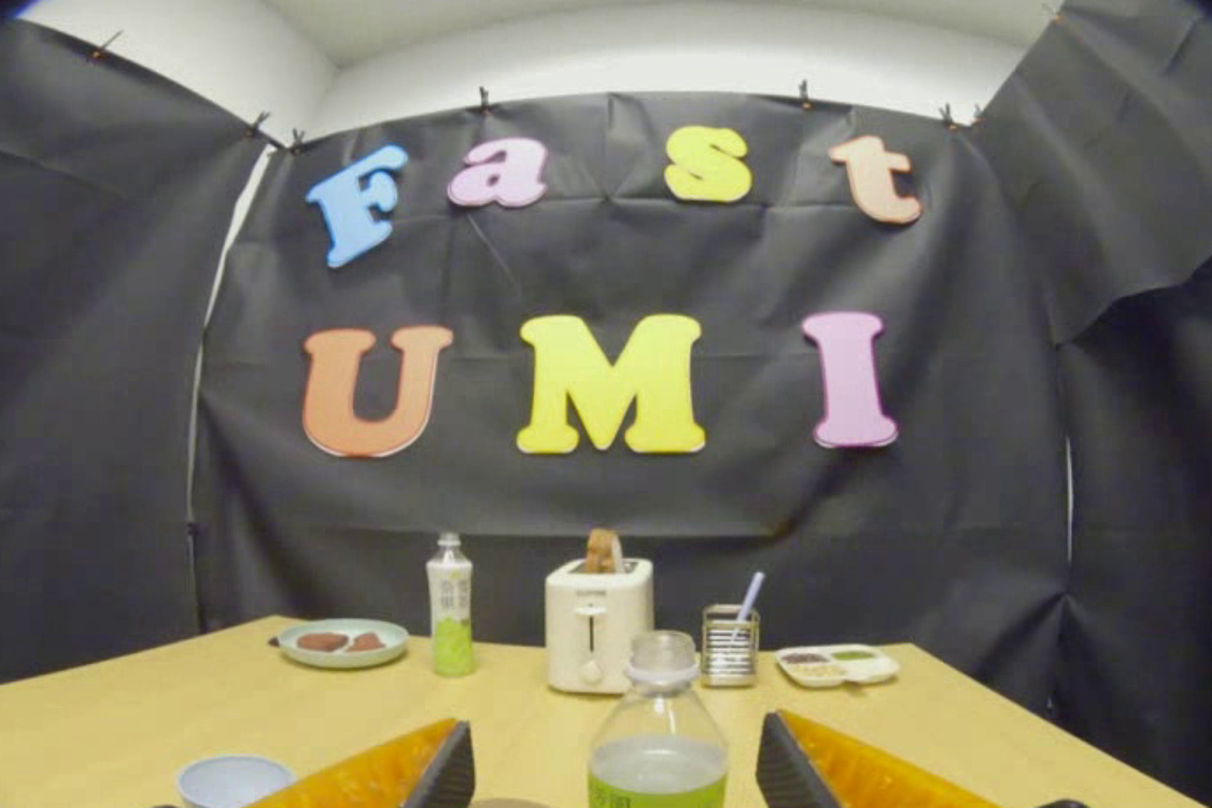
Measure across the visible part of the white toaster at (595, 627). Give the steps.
Actual size ~ 12.4 cm
Edges: (545, 627), (652, 627)
Apparent size = 652 - 545 = 107 px
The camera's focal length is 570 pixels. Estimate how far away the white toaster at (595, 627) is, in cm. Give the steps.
Distance from the camera = focal length * actual size / apparent size = 570 * 12.4 / 107 = 66.1 cm
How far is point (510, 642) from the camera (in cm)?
90.5
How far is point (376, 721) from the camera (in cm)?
49.9
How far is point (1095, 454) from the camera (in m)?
0.724
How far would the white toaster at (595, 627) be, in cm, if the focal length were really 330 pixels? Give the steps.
Distance from the camera = focal length * actual size / apparent size = 330 * 12.4 / 107 = 38.2 cm
